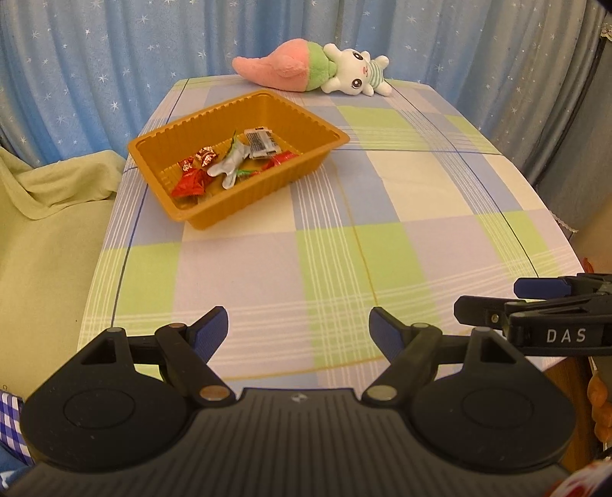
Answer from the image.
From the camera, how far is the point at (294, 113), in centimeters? The z-distance from the camera to the point at (294, 113) is 44.3 centimeters.
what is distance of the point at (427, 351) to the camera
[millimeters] In this image, the depth of the point at (427, 351) is roughly 78 millimeters.
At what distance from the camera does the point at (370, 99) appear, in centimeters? Seen from the camera, the point at (370, 99) lies at a depth of 63.5 centimeters.
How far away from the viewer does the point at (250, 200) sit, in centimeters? The distance between the lens and the point at (250, 200) is 37.5 centimeters.
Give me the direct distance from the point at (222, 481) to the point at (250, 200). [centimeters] From the point at (222, 481) to the point at (250, 200) it is 35.8 centimeters.
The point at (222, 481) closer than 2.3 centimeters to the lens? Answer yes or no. No.
